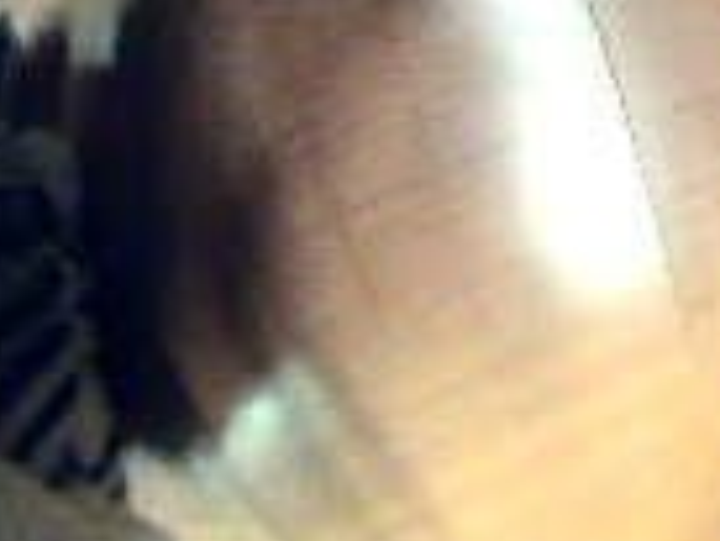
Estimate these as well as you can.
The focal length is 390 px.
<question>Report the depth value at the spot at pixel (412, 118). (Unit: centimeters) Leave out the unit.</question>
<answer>8.7</answer>
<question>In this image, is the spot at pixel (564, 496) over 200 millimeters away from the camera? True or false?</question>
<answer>False</answer>
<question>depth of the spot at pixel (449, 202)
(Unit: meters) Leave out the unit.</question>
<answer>0.087</answer>
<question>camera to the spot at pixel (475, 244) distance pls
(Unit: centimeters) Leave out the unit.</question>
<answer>8.7</answer>
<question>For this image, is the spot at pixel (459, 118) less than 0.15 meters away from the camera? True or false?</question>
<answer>True</answer>
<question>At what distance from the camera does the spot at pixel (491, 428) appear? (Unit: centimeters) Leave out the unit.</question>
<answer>9.2</answer>
